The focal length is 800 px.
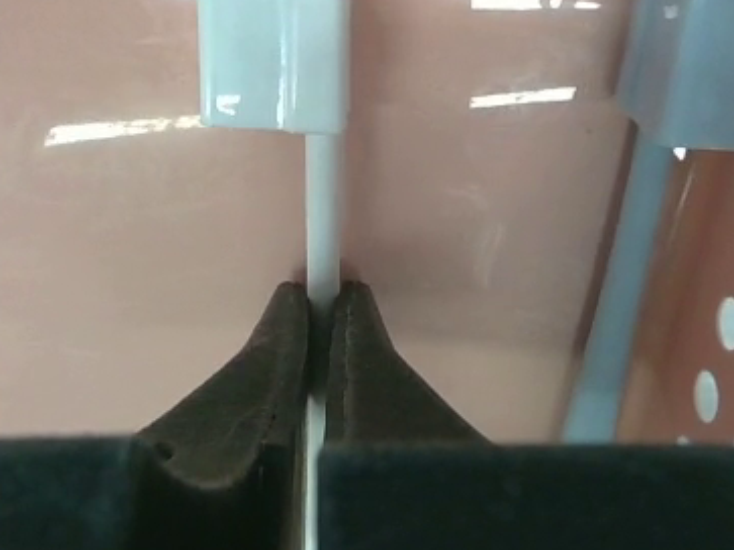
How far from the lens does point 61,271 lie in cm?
15.3

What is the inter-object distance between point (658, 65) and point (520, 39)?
23 millimetres

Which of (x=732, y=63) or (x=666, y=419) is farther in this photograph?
(x=666, y=419)

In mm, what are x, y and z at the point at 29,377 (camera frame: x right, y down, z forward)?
(-70, 21, 167)

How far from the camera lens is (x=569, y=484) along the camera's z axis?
34mm

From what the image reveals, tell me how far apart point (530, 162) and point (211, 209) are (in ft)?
0.19

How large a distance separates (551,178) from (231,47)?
0.06 meters

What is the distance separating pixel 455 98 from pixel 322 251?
0.115 ft

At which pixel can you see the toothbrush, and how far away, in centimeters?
[278, 51], 10.5 centimeters

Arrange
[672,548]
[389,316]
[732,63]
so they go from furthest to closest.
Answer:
1. [389,316]
2. [732,63]
3. [672,548]

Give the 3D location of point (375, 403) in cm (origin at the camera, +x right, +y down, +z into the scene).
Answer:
(0.1, 1.4, 9.1)

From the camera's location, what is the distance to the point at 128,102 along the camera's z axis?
0.441 feet

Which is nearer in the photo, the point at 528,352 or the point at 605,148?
the point at 605,148

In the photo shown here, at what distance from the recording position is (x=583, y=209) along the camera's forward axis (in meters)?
0.14

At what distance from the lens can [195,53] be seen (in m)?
0.13

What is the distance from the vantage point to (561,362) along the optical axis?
0.16m

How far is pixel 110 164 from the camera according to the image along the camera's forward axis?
141mm

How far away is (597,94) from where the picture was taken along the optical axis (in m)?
0.13
